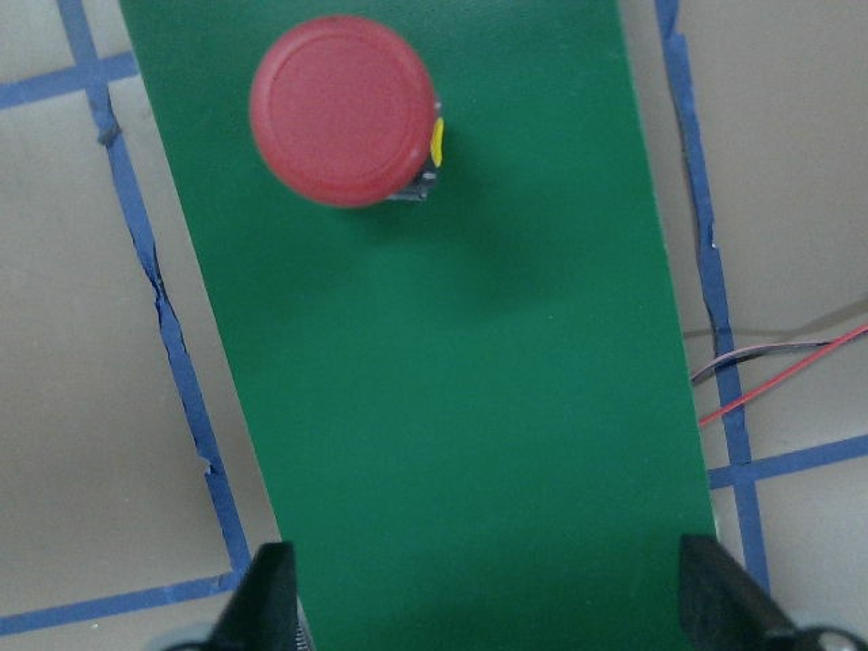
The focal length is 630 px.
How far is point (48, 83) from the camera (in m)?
0.266
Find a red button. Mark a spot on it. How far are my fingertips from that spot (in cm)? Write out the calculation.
Where the fingertips would meet: at (483, 552), depth ≈ 16.0 cm
Red button: at (342, 98), depth ≈ 14.1 cm
Ahead = object depth − fingertip depth = 14.1 − 16.0 = -1.9 cm
Right of the fingertips ≈ -3.3 cm
Down from the fingertips ≈ -10.8 cm
Distance = √(ahead² + right² + down²) = √((-1.9)² + (-3.3)² + (-10.8)²) = 11.5 cm
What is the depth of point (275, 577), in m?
0.129
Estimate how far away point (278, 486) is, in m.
0.218
